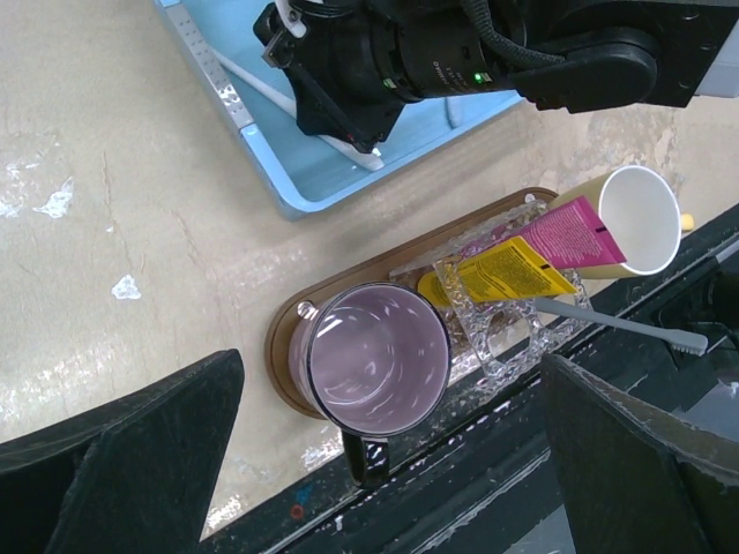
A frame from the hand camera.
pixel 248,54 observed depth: 39.5 cm
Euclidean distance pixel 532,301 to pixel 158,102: 30.3 cm
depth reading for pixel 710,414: 51.2 cm
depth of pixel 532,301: 33.4 cm
